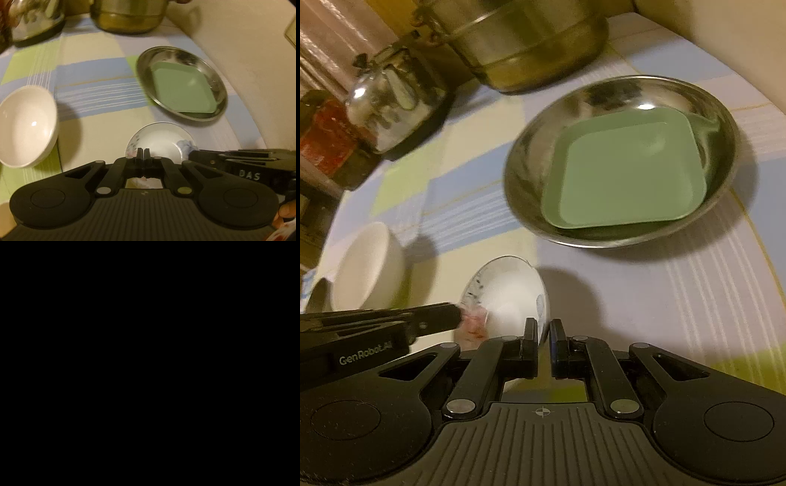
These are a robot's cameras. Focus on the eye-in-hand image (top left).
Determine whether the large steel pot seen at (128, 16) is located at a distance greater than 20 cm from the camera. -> Yes.
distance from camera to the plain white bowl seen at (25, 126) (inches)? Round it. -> Around 7 in.
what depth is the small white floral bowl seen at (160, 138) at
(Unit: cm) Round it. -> Around 19 cm.
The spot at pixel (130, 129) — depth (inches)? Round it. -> Around 9 in.
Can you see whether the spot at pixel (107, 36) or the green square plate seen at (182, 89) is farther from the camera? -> The spot at pixel (107, 36).
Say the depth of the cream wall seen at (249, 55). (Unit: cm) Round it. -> Around 27 cm.
